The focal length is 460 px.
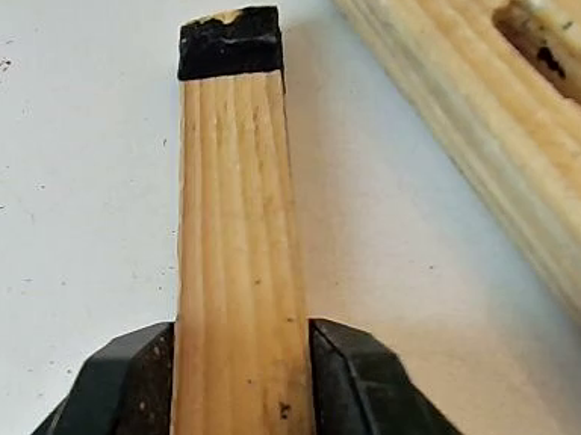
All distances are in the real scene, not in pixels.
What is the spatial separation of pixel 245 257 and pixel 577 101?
0.073 meters

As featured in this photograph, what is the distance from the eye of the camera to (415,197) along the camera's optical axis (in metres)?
0.117

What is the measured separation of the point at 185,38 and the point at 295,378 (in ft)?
0.306

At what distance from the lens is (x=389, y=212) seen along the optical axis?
11.6cm

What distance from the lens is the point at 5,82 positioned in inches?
5.85

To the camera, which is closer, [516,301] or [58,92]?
[516,301]

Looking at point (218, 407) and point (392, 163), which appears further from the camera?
point (392, 163)

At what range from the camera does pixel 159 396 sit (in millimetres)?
76

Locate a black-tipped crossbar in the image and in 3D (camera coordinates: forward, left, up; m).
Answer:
(241,259), at (0.098, 0.010, -0.009)

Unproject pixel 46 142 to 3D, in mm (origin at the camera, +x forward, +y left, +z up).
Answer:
(134, 72, 22)

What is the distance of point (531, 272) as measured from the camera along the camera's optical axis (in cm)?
10.5

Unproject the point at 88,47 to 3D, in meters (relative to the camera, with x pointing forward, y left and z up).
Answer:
(0.153, 0.065, 0.054)

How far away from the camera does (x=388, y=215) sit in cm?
11.6

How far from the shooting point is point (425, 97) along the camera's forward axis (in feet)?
0.397

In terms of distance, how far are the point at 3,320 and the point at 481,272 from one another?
11.4cm

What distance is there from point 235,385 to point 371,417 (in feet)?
0.100

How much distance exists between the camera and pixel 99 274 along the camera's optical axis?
0.110 metres

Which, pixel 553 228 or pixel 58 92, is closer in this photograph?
pixel 553 228
